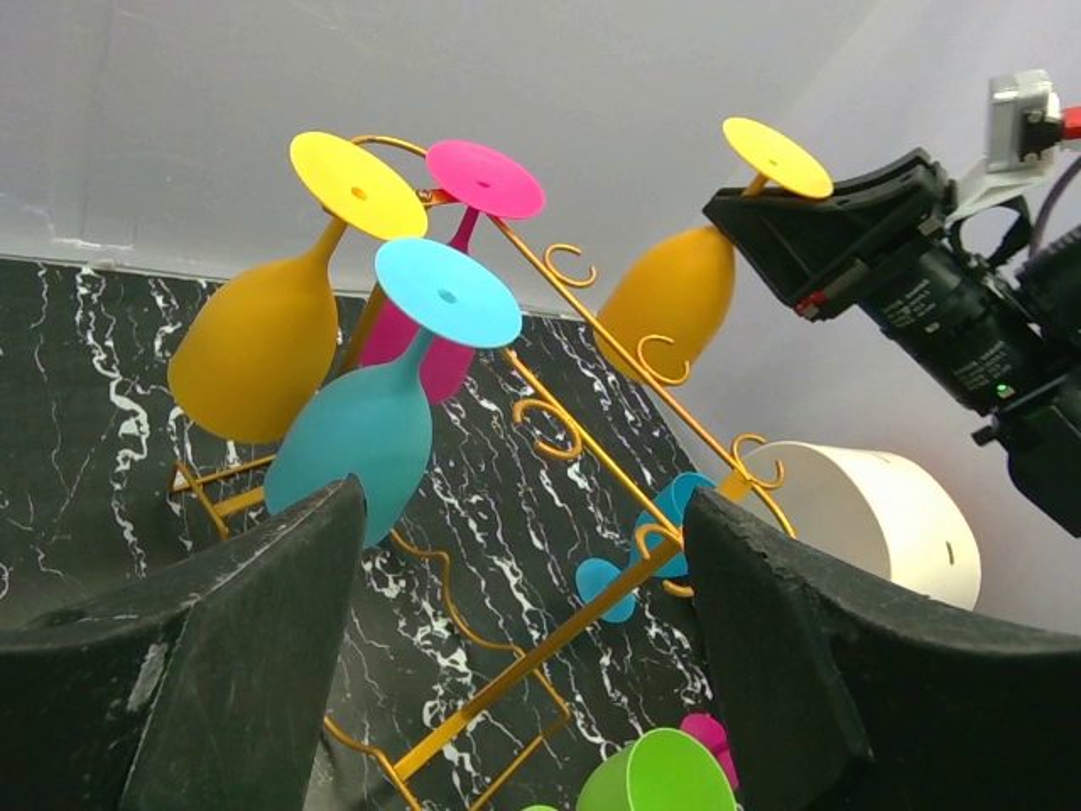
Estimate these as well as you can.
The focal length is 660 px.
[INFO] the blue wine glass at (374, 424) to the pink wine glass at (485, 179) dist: 169 mm.
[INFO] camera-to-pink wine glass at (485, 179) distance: 399 mm.
